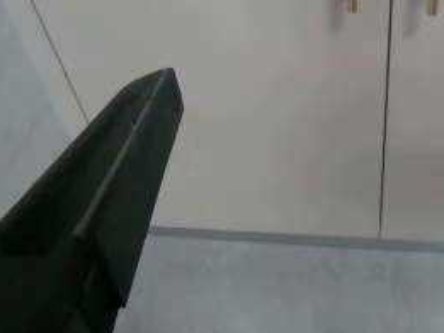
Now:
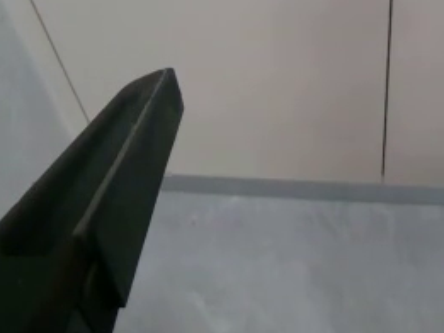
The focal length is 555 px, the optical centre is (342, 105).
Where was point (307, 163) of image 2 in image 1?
[311, 220]
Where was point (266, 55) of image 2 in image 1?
[277, 136]
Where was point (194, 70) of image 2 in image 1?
[213, 147]
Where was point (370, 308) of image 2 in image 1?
out of view
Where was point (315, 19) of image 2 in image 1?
[320, 109]
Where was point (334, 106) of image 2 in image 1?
[336, 175]
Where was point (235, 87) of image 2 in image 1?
[249, 160]
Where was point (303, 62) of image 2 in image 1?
[309, 142]
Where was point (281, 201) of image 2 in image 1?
[288, 246]
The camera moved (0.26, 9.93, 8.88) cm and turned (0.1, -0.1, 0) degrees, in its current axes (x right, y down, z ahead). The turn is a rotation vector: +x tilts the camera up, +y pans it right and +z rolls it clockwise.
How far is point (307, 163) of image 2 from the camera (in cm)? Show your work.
Match in image 1: (311, 220)
Lens distortion: small
Without the rotation = (311, 220) rotated by (-0.1, 0.1, 0) degrees = (312, 221)
Parallax in y = 221 - 163 = 58 px
Pixels from centre = 221 - 105 = 116 px
Depth = (focal length * move down - pixels from centre * move ahead) / parallax = (555 * 9.93 - 116 * 8.88) / 58 = (5511.15 - 1030.08) / 58 = 4481.07 / 58 = 77.3 cm
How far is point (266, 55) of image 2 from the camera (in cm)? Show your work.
Match in image 1: (277, 136)
Lens distortion: small
Without the rotation = (277, 136) rotated by (-0.1, 0.1, 0) degrees = (278, 137)
Parallax in y = 137 - 55 = 82 px
Pixels from centre = 137 - 105 = 32 px
Depth = (focal length * move down - pixels from centre * move ahead) / parallax = (555 * 9.93 - 32 * 8.88) / 82 = (5511.15 - 284.16) / 82 = 5226.99 / 82 = 63.7 cm
